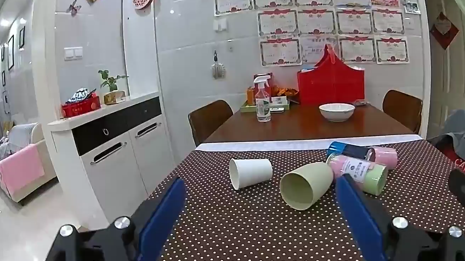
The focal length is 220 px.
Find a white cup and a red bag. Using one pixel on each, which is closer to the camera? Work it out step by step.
White cup: pixel (251, 172), depth ≈ 47.8 cm
Red bag: pixel (330, 85), depth ≈ 124.3 cm
Comparison: 47.8 < 124.3
Answer: white cup
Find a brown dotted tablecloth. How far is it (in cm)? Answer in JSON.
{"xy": [251, 240], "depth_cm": 32.9}
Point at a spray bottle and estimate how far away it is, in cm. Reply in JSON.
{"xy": [262, 101], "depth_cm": 101.4}
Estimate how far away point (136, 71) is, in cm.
159.2
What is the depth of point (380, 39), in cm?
129.3
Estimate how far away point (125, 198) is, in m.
1.13
